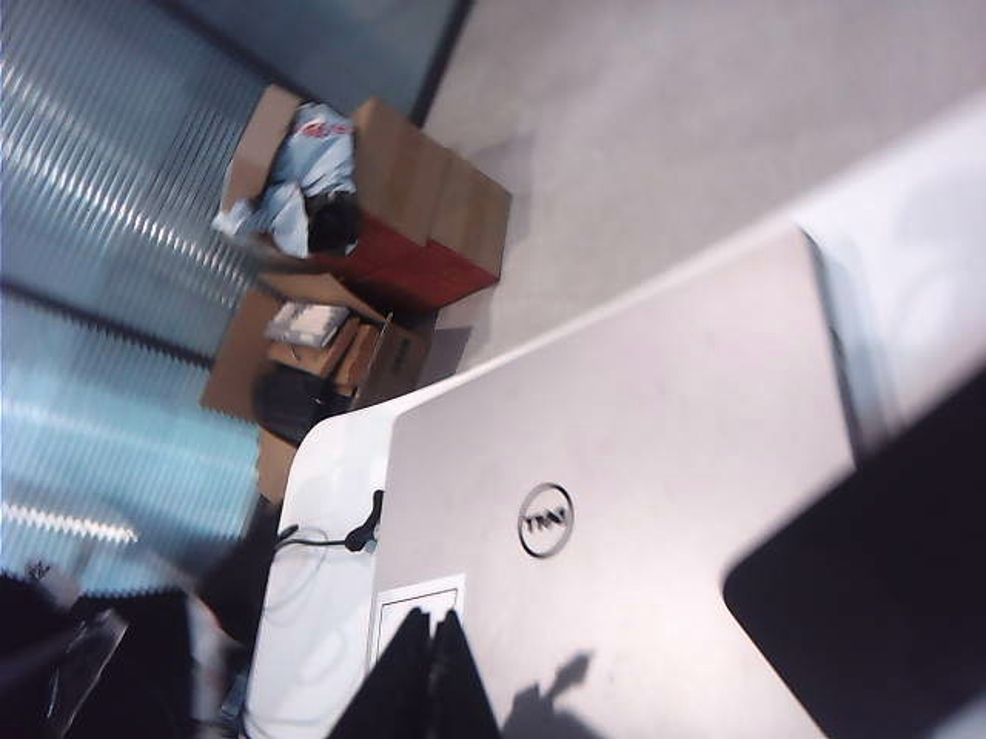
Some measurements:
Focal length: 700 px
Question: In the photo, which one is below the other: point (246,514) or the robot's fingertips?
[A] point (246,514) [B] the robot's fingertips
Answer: B

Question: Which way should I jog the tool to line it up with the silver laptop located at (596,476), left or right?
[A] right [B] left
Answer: A

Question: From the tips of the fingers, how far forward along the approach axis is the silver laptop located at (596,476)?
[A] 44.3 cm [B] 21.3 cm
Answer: B

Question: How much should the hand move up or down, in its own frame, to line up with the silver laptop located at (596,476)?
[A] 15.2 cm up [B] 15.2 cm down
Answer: B

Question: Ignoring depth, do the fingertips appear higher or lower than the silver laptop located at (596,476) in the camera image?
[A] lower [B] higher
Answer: A

